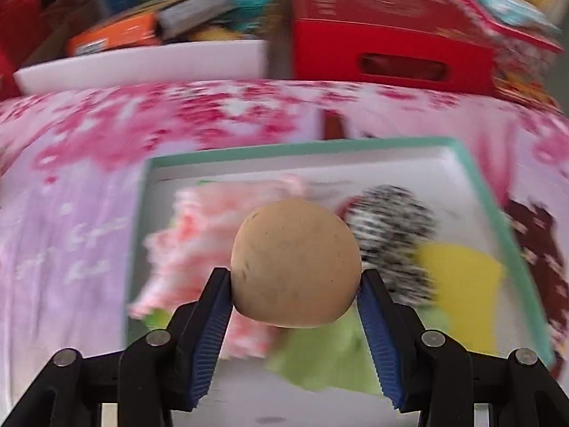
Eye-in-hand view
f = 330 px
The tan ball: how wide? 4.7 cm
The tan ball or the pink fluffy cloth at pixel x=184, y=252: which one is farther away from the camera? the pink fluffy cloth
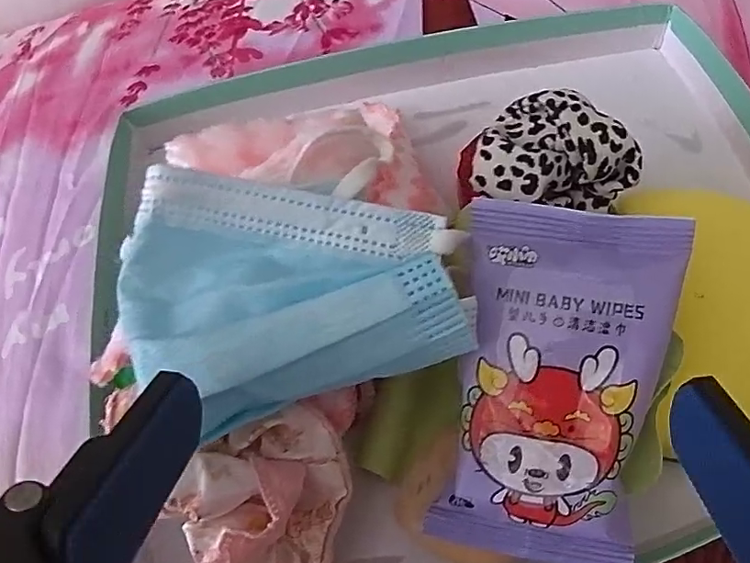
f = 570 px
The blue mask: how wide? 6.0 cm
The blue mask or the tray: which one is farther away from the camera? the tray
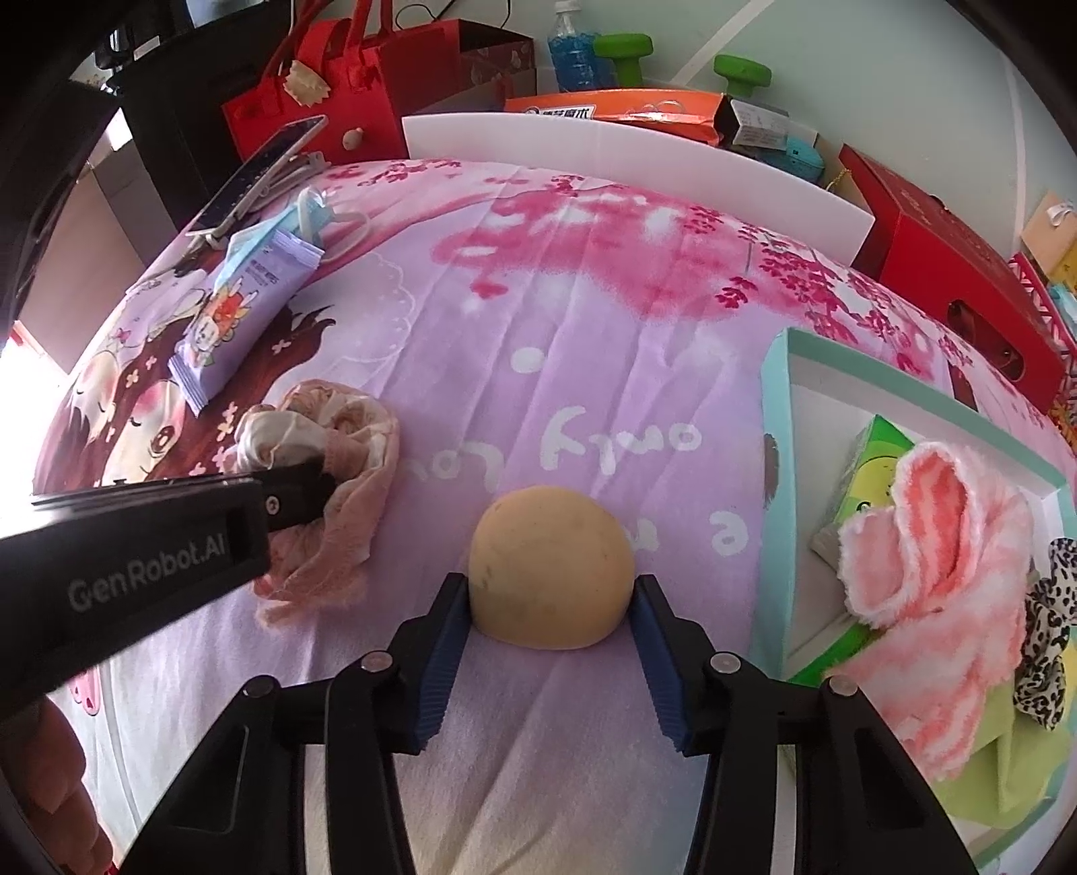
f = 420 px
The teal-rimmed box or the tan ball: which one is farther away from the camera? the teal-rimmed box
